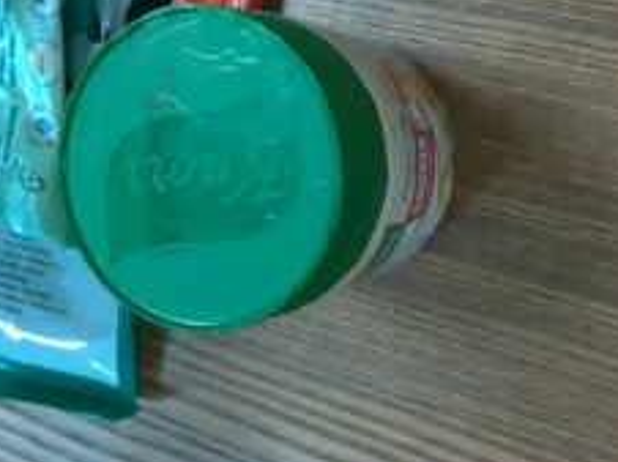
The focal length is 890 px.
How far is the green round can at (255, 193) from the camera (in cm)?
16.9
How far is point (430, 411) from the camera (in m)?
0.251
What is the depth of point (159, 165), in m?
0.180
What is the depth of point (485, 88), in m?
0.233
